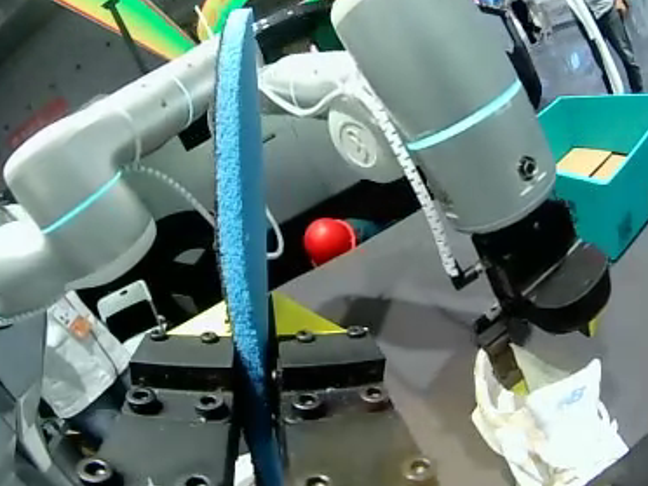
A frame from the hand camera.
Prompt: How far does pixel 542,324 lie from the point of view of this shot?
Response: 233 mm

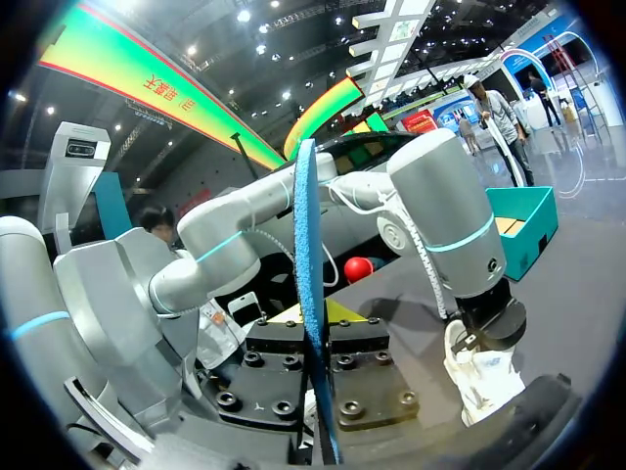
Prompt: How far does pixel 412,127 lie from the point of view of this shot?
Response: 6249 mm

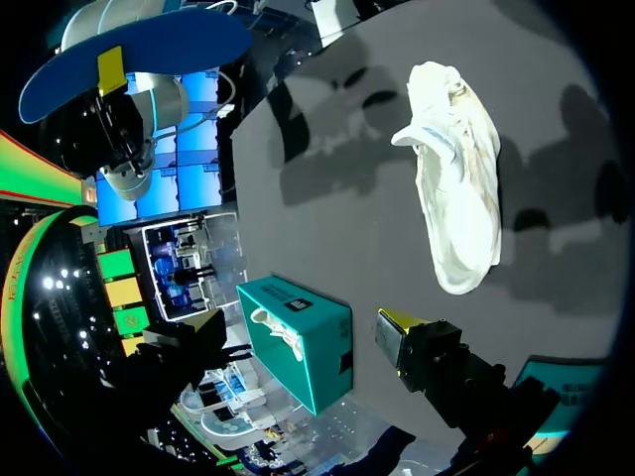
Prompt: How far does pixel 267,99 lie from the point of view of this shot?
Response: 563 mm

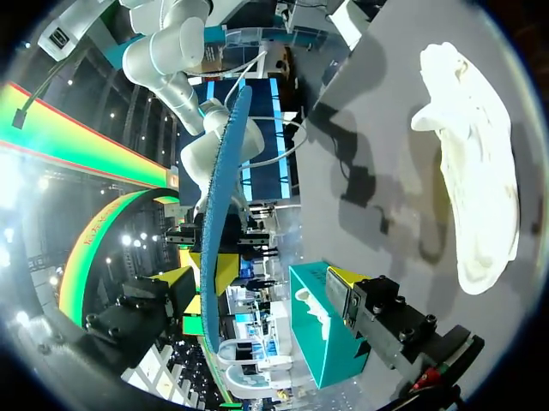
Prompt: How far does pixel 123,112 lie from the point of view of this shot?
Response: 3823 mm

